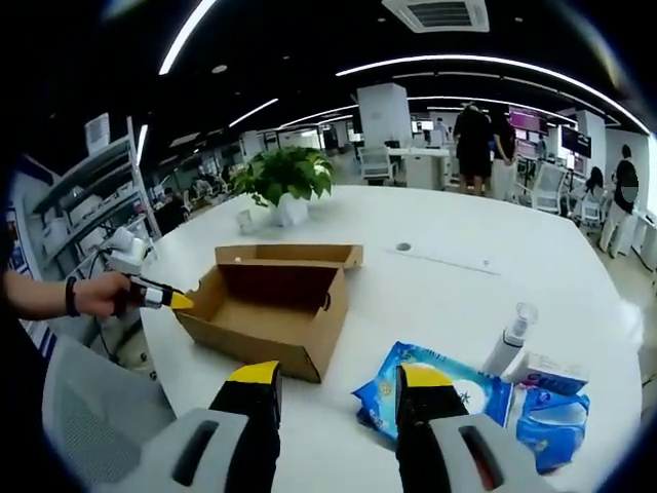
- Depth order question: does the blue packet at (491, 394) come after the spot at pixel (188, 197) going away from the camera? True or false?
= false
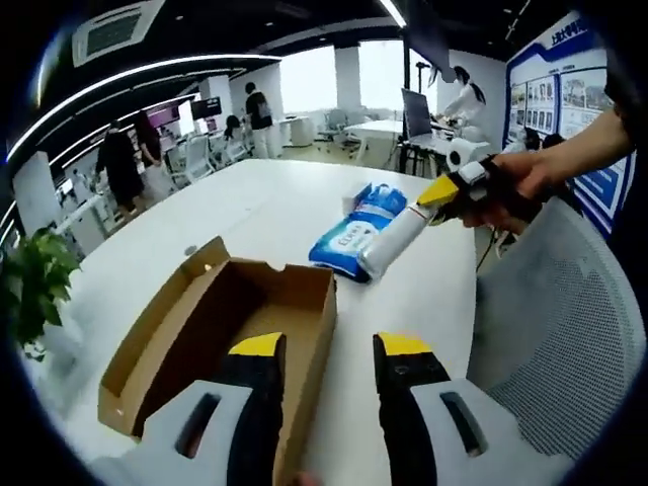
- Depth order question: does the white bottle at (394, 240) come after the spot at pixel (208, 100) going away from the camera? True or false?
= false
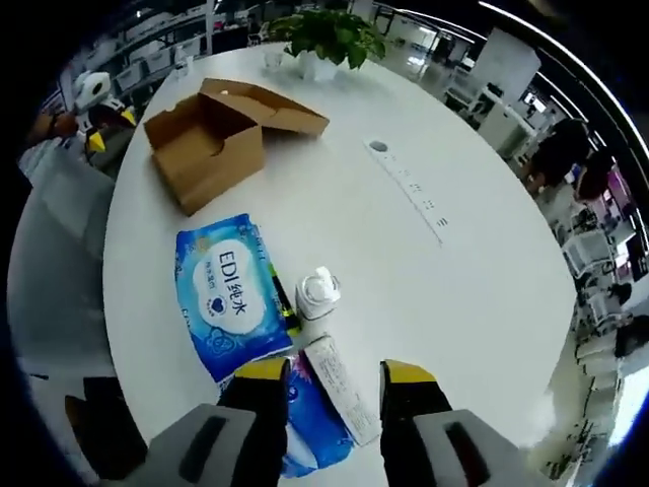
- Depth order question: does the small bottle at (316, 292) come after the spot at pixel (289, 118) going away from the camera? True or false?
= false
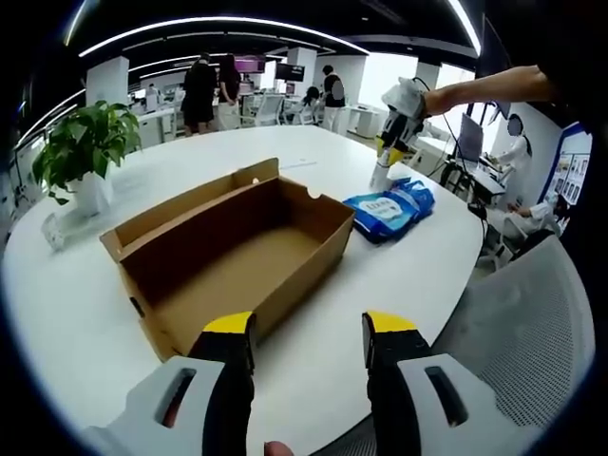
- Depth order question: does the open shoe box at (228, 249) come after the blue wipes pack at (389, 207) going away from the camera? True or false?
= false
